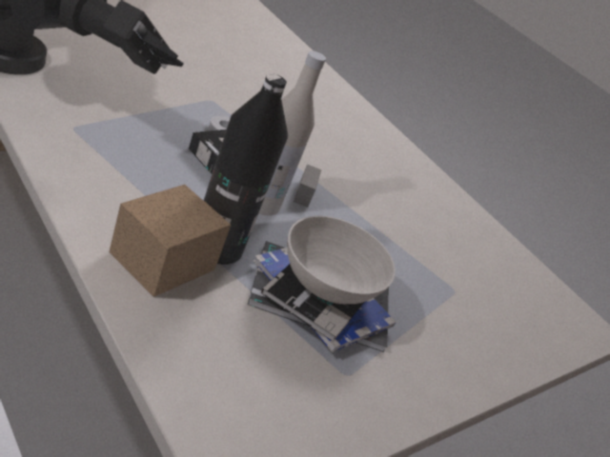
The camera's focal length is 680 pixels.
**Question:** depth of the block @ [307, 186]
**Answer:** Approx. 1272 mm

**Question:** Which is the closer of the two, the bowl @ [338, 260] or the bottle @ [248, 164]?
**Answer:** The bottle

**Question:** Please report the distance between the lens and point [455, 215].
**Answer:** Approx. 1472 mm

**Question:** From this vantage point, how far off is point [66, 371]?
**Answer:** Approx. 1631 mm

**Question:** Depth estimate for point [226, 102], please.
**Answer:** Approx. 1514 mm

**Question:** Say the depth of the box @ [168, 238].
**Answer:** Approx. 941 mm

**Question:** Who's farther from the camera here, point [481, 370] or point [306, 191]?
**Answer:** Point [306, 191]

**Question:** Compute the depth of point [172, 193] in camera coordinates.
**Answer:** Approx. 1023 mm

